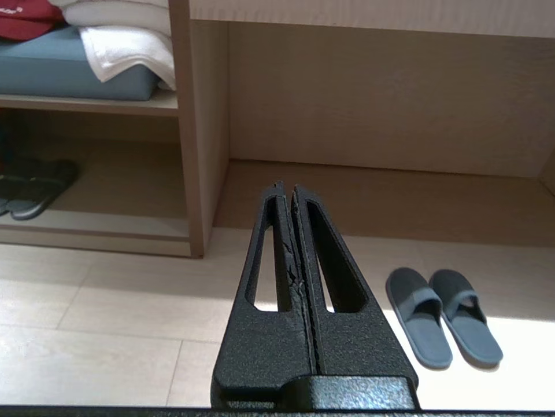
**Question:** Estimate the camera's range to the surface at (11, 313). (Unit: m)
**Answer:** 0.840 metres from the camera.

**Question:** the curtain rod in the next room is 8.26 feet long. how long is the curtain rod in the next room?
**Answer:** the curtain rod is 8.26 feet long.

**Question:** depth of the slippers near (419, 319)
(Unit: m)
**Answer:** Its depth is about 0.890 metres.

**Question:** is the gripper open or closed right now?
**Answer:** closed

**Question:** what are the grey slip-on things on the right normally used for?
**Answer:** wearing on your feet indoors

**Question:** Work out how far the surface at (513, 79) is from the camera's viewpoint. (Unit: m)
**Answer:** The surface at (513, 79) sits about 1.221 metres away.

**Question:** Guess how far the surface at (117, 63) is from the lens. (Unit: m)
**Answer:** Looks like 0.724 metres.

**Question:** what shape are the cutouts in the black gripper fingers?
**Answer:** long and roughly triangular

